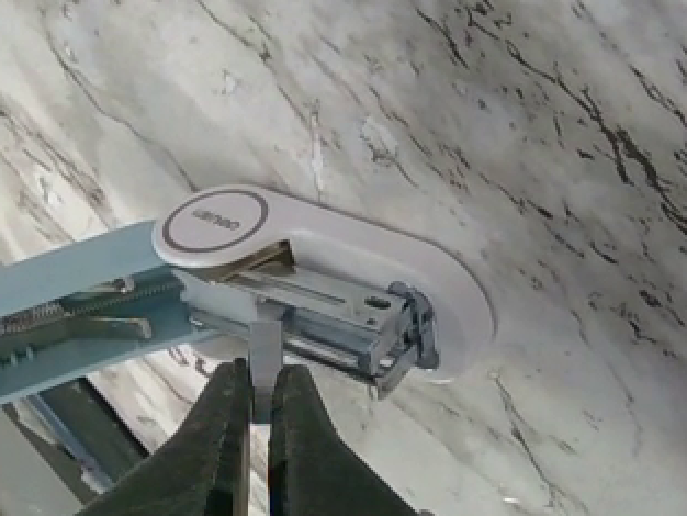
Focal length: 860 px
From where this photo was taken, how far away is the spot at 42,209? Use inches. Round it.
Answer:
10 in
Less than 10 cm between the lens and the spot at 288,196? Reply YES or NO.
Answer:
NO
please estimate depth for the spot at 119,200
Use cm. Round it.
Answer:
22 cm
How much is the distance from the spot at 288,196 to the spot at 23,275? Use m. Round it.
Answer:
0.05 m
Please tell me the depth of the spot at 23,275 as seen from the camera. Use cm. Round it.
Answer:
16 cm
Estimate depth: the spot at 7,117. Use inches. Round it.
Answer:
9 in
